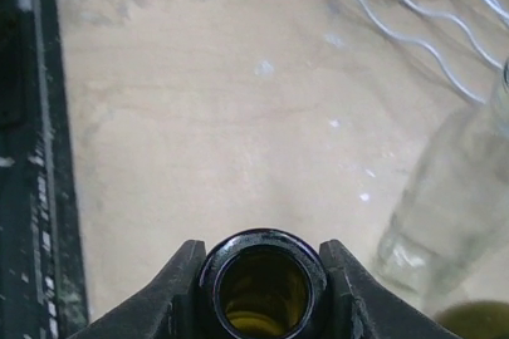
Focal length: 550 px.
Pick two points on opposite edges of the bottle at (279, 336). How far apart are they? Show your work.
Physical size ≈ 2.4 cm
Edges: (204, 338), (322, 335)
Apparent size = sqrt((322 - 204)^2 + (338 - 335)^2) = 118 px
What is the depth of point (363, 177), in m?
0.45
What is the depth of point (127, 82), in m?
0.50
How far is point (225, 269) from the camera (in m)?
0.12
